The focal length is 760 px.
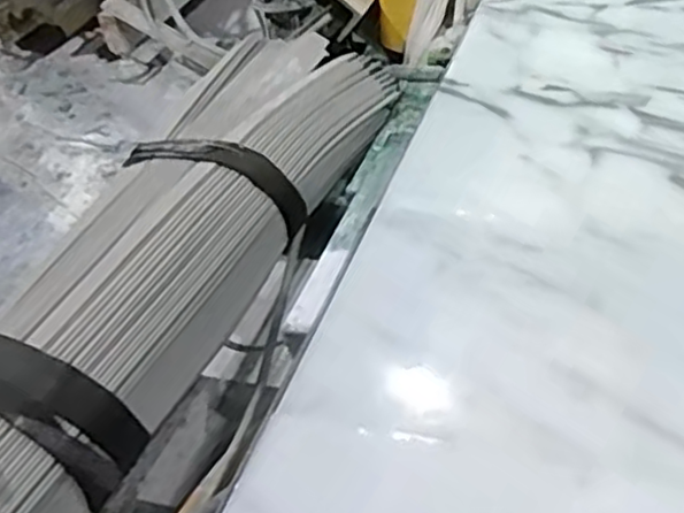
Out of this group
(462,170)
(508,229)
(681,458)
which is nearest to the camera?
(681,458)

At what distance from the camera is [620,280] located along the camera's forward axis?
2.604 feet

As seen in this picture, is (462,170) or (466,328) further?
(462,170)

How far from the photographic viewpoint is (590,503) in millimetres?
627

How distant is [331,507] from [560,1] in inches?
39.12

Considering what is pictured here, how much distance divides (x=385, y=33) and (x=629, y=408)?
3.234ft

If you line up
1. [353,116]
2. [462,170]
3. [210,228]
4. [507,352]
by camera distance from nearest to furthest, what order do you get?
[507,352], [462,170], [210,228], [353,116]

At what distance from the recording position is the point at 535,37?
1213 millimetres

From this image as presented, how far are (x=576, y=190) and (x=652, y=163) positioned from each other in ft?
0.363

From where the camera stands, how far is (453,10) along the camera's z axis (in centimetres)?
138.7

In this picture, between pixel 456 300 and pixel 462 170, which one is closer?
pixel 456 300

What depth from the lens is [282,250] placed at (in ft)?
3.869

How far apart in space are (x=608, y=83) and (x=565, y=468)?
0.643 m

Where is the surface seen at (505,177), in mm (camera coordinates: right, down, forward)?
(210, -101, 946)

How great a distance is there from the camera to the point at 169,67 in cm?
263.8

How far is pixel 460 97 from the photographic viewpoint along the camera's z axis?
1.100m

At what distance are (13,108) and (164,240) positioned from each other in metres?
1.927

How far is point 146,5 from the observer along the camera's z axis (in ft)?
9.002

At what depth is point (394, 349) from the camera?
0.779 m

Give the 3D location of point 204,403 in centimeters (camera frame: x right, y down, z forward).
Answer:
(-20.7, 22.2, 128.2)

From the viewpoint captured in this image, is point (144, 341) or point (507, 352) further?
point (144, 341)

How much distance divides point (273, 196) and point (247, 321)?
0.657 metres

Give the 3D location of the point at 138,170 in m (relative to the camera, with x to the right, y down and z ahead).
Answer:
(-0.294, -0.132, 1.169)
